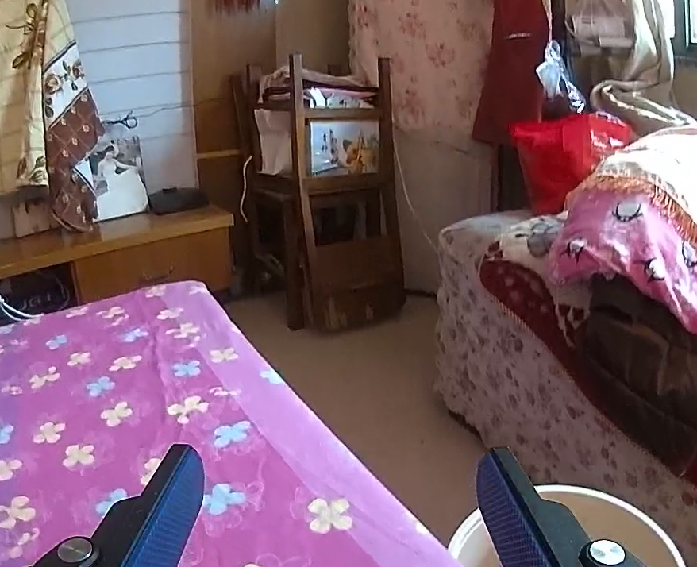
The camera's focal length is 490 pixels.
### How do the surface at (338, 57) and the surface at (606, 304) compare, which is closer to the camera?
surface at (606, 304)

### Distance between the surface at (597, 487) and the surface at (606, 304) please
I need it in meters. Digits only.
0.35

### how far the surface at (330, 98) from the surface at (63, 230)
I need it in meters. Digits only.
1.01

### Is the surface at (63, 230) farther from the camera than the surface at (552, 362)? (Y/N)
Y.

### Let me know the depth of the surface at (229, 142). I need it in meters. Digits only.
1.82

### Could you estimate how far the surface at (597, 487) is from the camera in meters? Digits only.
0.75

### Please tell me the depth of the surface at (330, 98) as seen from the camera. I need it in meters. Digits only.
1.53

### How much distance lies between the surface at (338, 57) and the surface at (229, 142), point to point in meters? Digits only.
0.60

